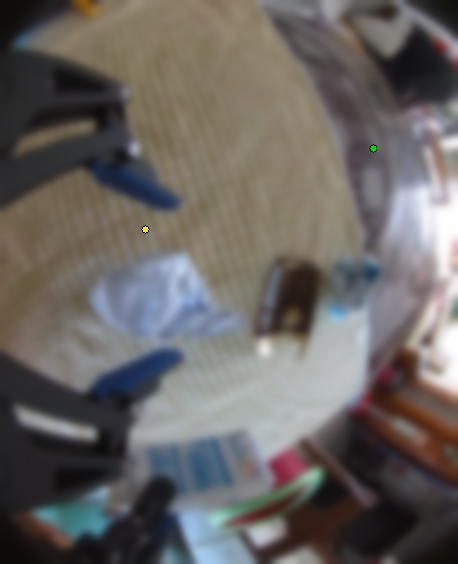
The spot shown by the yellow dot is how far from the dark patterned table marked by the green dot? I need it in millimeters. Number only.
329

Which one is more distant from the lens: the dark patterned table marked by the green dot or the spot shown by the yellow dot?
dark patterned table marked by the green dot

